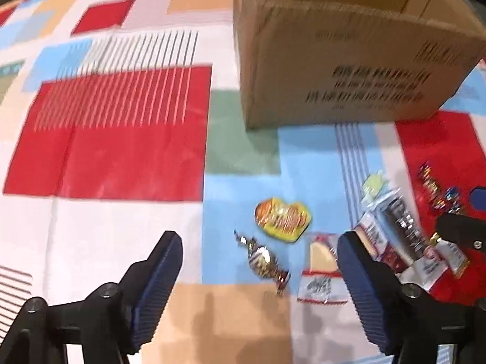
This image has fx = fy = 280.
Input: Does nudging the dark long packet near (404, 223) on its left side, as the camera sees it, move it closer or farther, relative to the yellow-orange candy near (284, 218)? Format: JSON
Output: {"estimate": "farther"}
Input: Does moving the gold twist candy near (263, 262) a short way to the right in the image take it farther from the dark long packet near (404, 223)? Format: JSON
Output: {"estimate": "no"}
